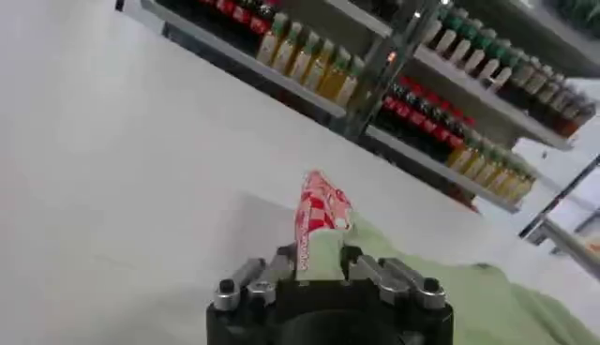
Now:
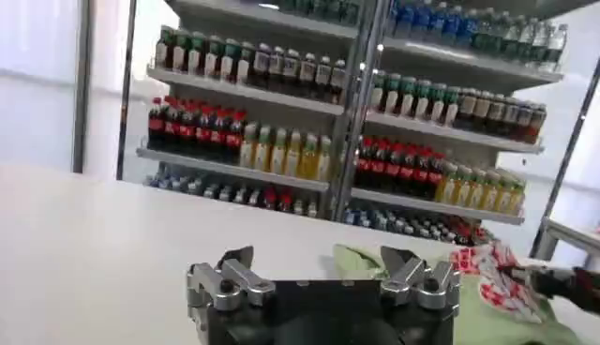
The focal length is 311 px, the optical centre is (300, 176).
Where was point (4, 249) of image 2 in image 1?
out of view
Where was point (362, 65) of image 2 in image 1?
out of view
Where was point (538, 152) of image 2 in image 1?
[566, 150]
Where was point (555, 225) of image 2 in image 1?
[549, 223]
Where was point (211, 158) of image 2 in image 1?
[227, 39]
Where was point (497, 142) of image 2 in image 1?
[530, 126]
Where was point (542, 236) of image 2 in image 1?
[530, 231]
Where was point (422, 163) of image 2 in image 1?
[448, 122]
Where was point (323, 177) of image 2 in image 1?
[343, 102]
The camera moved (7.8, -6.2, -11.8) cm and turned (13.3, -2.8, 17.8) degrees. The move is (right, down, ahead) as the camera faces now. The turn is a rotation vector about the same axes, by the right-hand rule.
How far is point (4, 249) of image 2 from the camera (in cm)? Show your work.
Same point in image 1: out of view, so can't triangulate
Depth by eye ≈ 38.9 cm
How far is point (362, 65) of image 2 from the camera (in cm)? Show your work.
Same point in image 1: out of view, so can't triangulate
Depth by eye ≈ 129.7 cm
